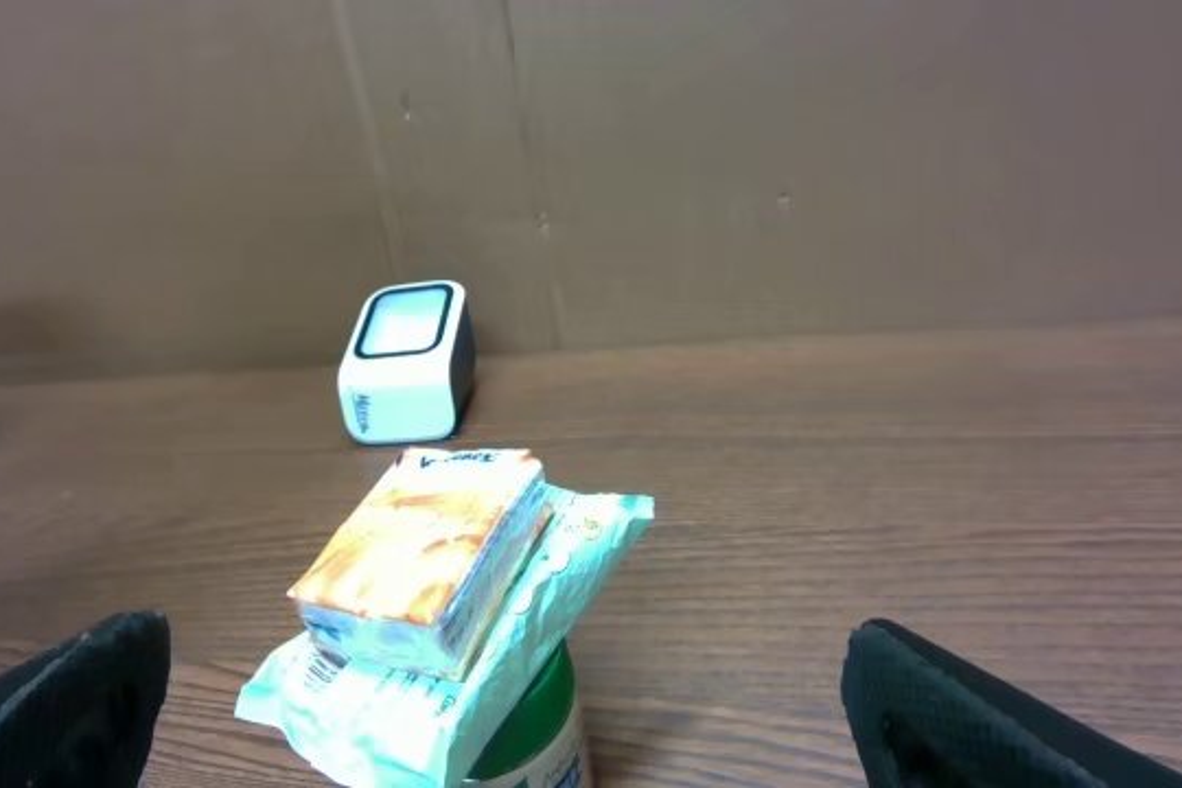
1. Does the packet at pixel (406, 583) have a width larger than 0.029 meters?
yes
2. With the green-lidded jar as the fixed target, is the packet moved down or up in the image?
down
3. Keeping the camera still, which direction would the packet have to move to be centred left-to-right in the image? Answer left or right.
right
